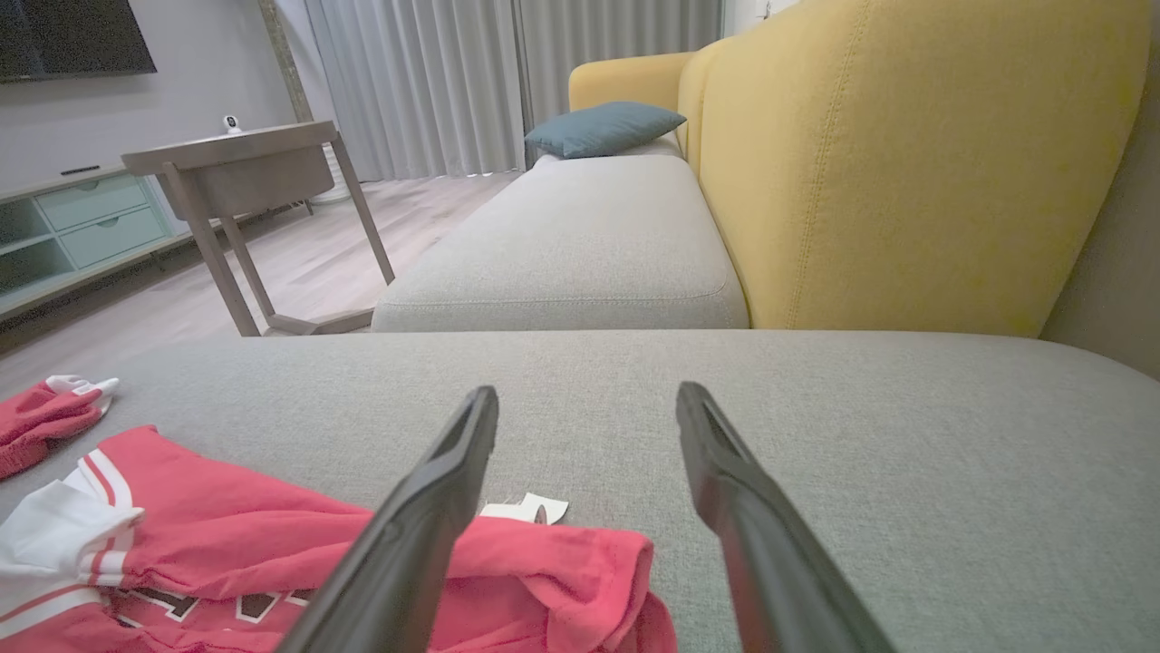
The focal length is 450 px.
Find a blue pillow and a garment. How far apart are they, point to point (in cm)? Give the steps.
Blue pillow: pixel (610, 128), depth ≈ 156.9 cm
Garment: pixel (170, 551), depth ≈ 22.7 cm
Offset in the image plane ≈ 98.3 cm
Depth offset = 156.9 - 22.7 = 134.2 cm
Total distance = sqrt(offset in the image plane^2 + depth offset^2) = sqrt(98.3^2 + 134.2^2) = 166.4 cm
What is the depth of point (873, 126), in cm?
40.9
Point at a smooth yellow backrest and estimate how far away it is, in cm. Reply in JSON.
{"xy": [916, 125], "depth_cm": 39.8}
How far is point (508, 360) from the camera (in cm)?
40.2
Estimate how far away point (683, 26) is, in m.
3.03
